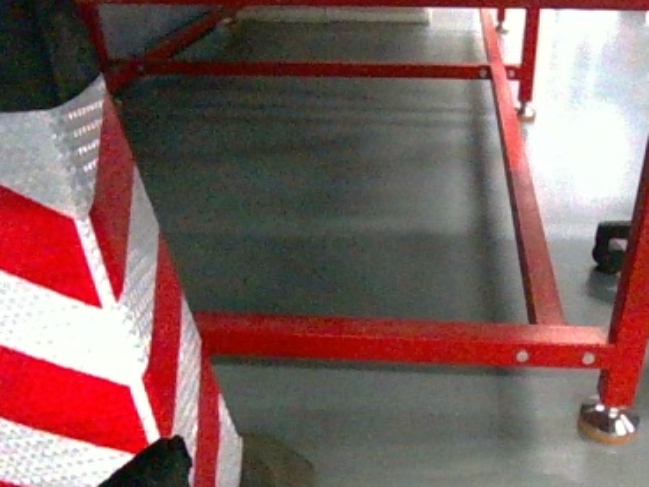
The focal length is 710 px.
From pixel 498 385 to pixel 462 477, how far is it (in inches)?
7.52

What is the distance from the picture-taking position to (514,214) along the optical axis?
119.6 cm

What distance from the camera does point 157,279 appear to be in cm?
60.8

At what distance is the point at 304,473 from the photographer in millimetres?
828

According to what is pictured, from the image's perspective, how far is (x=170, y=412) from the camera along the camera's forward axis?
0.588m

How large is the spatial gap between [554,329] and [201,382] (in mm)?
446

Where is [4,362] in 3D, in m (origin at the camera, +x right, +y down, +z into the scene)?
(-0.231, 0.088, 0.534)

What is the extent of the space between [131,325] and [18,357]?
8.1 cm

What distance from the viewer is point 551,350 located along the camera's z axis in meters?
0.835

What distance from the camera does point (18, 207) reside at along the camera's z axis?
1.628 ft

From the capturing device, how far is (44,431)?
0.555 m

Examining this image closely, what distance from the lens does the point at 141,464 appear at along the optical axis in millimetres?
96

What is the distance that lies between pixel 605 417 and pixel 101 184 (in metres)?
0.686

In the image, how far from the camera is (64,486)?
0.572 m

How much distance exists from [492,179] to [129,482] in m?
1.654

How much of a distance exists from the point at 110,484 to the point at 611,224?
124.2cm

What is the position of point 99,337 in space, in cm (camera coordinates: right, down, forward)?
(-16.3, 7.0, 53.0)

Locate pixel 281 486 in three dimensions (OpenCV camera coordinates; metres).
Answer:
(-0.050, 0.282, 0.809)
